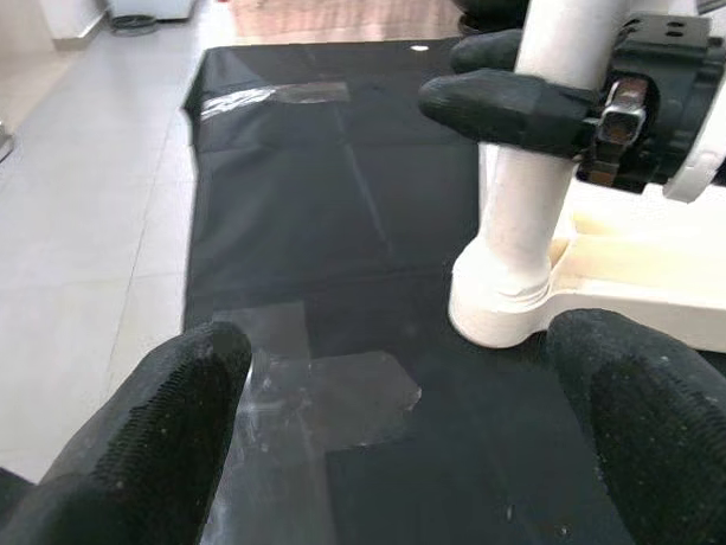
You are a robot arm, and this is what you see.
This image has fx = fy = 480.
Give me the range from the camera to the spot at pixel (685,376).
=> About 6.7cm.
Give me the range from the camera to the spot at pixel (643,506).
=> About 7.1cm.
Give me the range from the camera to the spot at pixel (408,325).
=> About 31.1cm.
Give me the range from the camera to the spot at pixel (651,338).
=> About 7.8cm.
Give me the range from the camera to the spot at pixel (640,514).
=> About 7.2cm.
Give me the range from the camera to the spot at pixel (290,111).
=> About 54.9cm.
